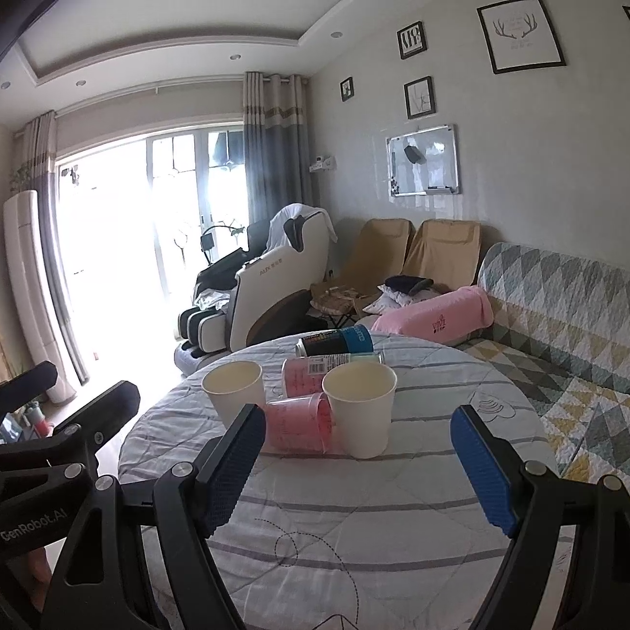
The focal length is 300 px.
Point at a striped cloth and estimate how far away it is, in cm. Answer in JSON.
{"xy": [331, 541], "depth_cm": 19.8}
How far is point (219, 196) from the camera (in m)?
2.404
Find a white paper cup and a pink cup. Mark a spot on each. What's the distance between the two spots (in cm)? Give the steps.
White paper cup: at (360, 390), depth ~ 30.5 cm
Pink cup: at (298, 423), depth ~ 28.1 cm
Difference across the image ~ 6.8 cm
Depth difference = 30.5 - 28.1 = 2.4 cm
Straight-line distance = sqrt(difference across the image**2 + depth difference**2) = sqrt(6.8**2 + 2.4**2) = 7.2 cm
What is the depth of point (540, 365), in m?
1.029
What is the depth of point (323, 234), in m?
2.138
